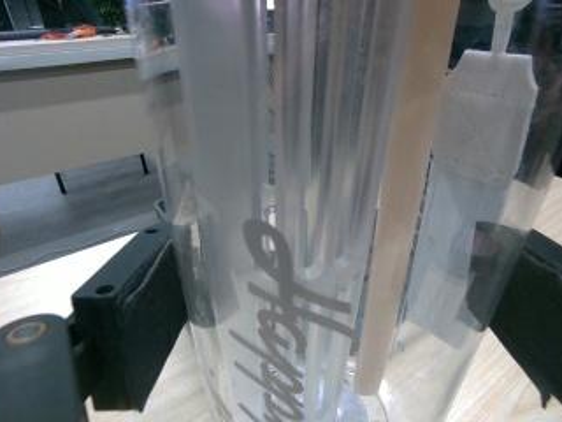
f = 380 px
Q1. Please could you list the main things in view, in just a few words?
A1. Clear container, clear tubes, tan stick, whitish tag-like item, gripper jaws, tables

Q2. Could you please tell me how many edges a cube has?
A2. A cube has 12 edges.

Q3. Please determine how far apart the surface at (x=79, y=183) and the tan straw at (x=403, y=203) are. Answer in inches.
A3. about 90.0 inches

Q4. Is the surface at (x=76, y=123) further away from the camera than the surface at (x=79, y=183)? Yes or no?
A4. no

Q5. camera to the tan straw at (x=403, y=203) distance pls
Answer in inches.
A5. about 2.4 inches

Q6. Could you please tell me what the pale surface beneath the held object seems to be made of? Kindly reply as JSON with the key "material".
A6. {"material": "wood or wood-look laminate"}

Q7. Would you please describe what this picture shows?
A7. Two black gripper jaws are on either side of a clear cylindrical container with grey lettering, which has clear tubes, a tan stick and a whitish tag-like item in or behind it, above a pale wood-look table.

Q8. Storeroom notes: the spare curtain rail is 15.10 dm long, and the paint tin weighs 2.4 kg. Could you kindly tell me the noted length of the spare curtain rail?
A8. 15.10 dm

Q9. Of the surface at (x=58, y=80) and the surface at (x=123, y=282), which one is farther from the camera?
A9. the surface at (x=58, y=80)

